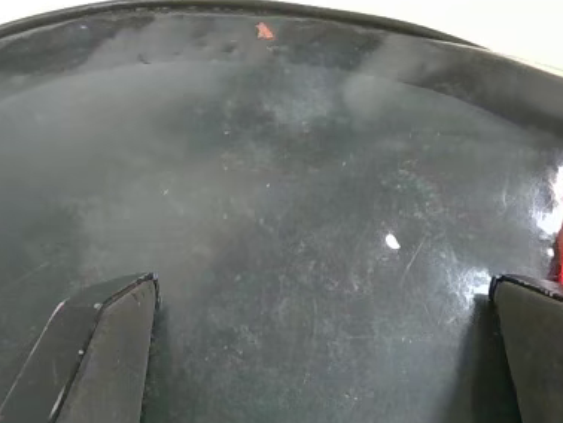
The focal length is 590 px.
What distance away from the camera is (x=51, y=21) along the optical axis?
0.145m

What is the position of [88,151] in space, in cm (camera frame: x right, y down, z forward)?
(-4.1, -1.3, 12.6)

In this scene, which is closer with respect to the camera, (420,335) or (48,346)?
(48,346)

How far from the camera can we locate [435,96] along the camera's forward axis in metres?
0.135

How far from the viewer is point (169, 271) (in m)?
0.109

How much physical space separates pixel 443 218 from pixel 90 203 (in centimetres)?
7.1

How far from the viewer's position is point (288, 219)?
0.390ft

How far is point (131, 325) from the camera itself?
89mm

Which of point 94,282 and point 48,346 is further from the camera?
point 94,282

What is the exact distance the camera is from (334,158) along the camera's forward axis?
0.127 meters

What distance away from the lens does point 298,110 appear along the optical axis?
0.133 meters

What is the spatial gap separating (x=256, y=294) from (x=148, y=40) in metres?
0.072

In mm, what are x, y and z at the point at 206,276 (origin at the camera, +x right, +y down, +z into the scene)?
(-14, 12, 109)

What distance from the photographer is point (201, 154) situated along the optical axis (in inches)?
4.99

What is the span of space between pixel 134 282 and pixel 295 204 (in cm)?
3.9

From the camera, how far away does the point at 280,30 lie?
5.73 inches

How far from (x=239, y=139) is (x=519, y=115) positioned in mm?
61

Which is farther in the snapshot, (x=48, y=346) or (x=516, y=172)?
(x=516, y=172)

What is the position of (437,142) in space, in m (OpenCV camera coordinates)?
(0.033, -0.015, 0.128)

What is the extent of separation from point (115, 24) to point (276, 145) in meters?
0.053

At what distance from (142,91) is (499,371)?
95mm
